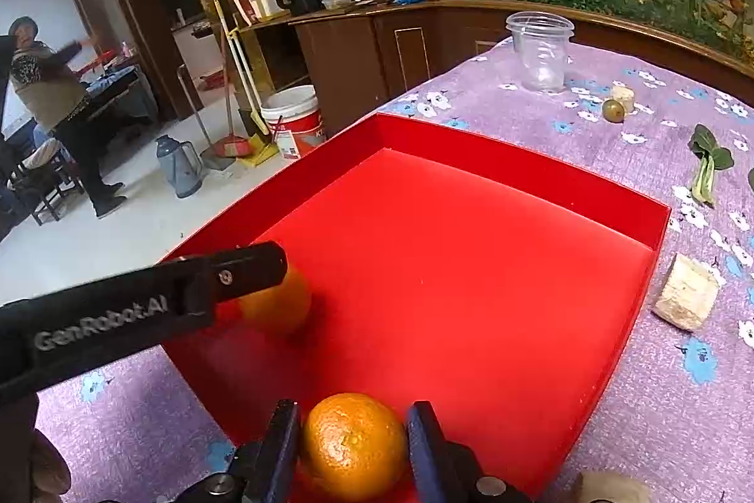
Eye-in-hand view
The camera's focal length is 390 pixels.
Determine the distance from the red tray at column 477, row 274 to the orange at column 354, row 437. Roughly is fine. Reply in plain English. Somewhere around 0.13 m.
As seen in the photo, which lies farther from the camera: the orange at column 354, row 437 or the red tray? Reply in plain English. The red tray, by depth.
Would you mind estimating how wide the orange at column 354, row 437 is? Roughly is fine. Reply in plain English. Looks like 0.03 m.
